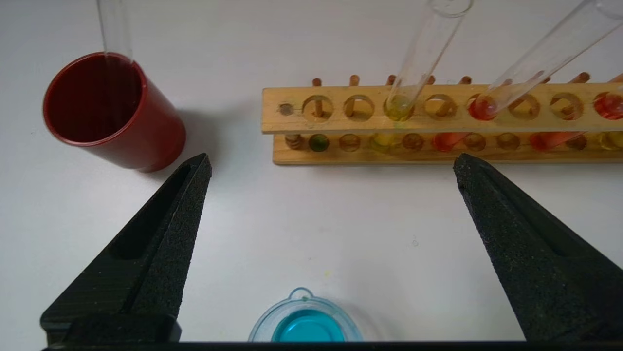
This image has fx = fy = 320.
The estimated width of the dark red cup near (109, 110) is 78 mm.
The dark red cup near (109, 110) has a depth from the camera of 298 mm.
